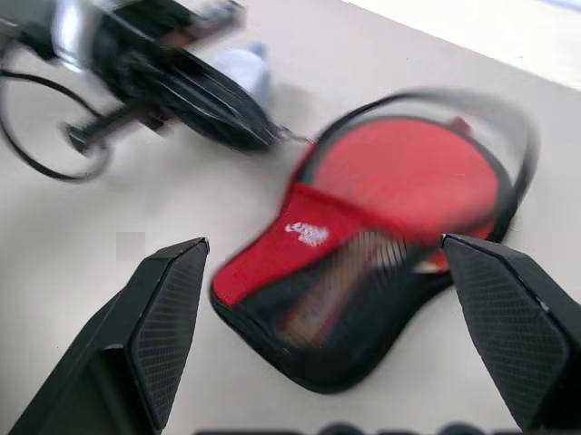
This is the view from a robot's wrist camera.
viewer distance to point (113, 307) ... 0.067 m.
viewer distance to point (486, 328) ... 0.083 m.
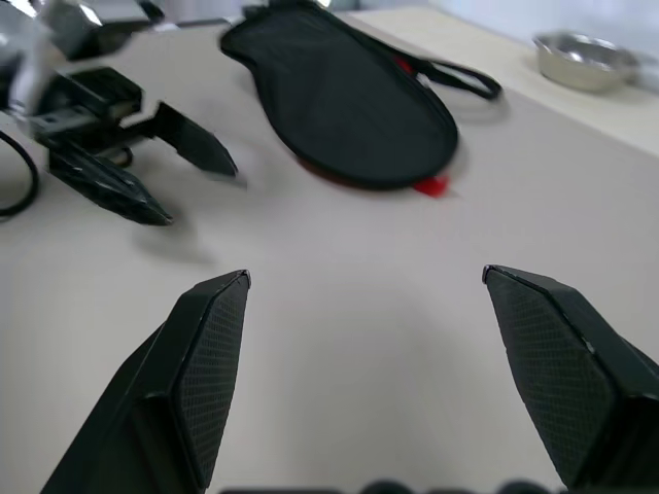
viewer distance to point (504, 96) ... 0.485 m.
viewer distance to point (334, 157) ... 0.331 m.
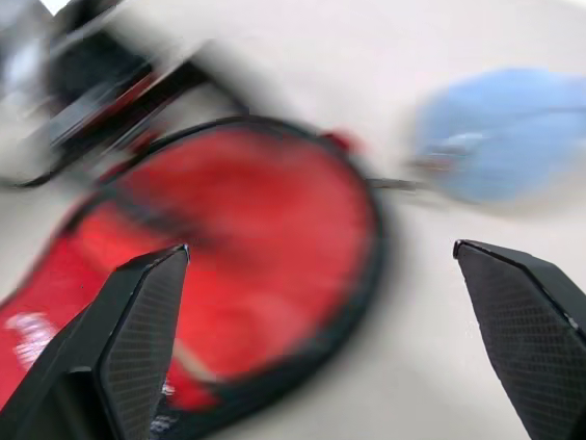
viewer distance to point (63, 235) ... 0.236 m.
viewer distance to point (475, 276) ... 0.098 m.
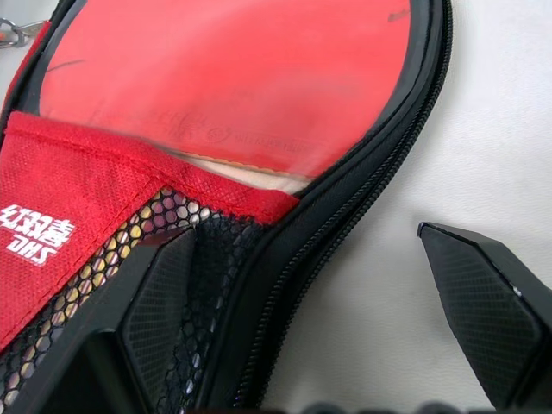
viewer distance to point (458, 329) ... 0.082 m.
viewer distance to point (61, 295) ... 0.101 m.
